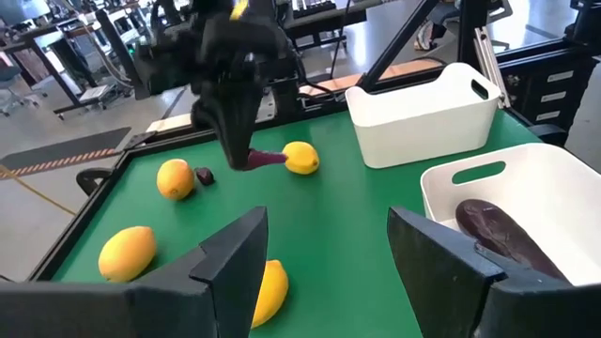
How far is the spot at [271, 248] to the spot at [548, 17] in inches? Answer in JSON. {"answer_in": 139.0}
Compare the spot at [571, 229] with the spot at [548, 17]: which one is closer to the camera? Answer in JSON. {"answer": "spot at [571, 229]"}
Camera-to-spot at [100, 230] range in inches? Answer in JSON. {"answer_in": 19.4}
